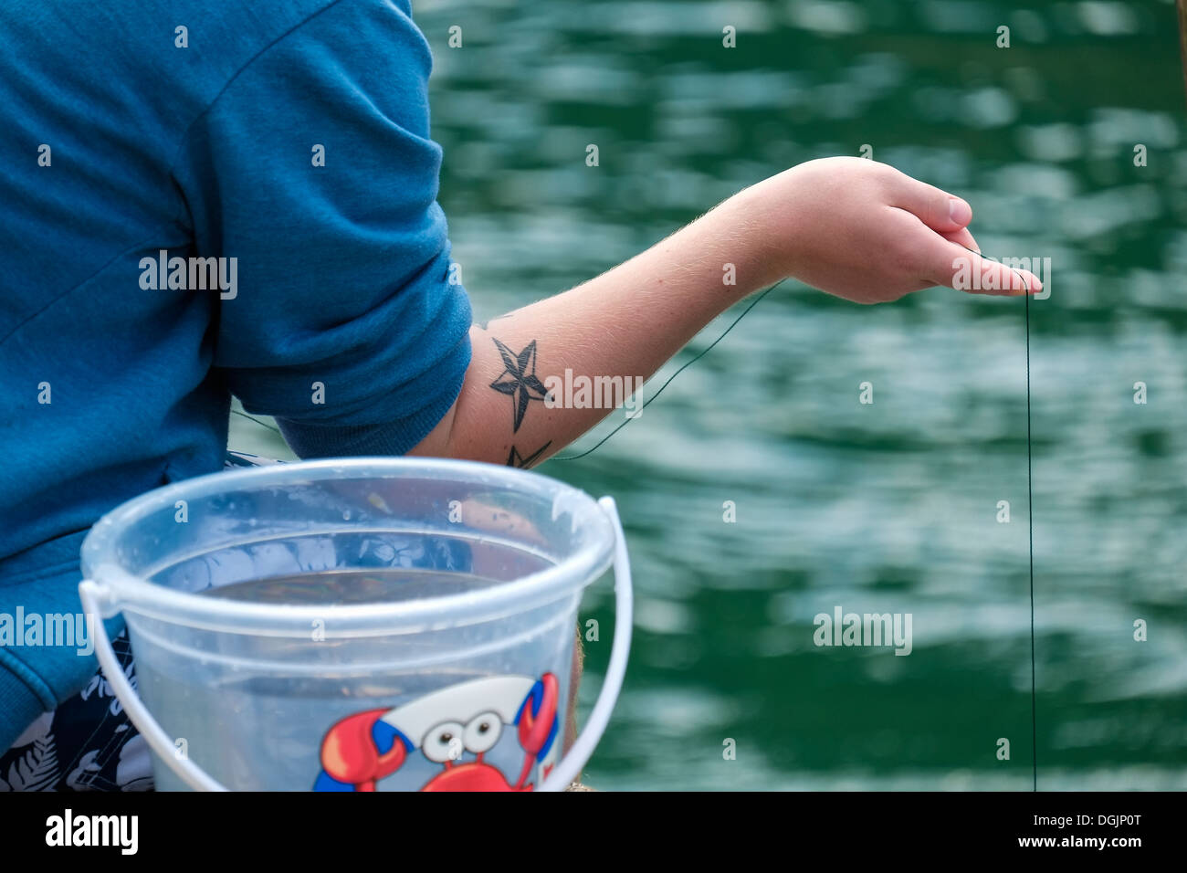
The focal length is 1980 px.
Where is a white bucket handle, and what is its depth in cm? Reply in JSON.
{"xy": [558, 773], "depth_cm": 84.1}
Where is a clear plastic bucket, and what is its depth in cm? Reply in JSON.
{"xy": [355, 625], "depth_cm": 77.2}
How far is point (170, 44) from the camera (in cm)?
88.5
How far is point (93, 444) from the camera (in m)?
0.898
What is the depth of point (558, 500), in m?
0.895
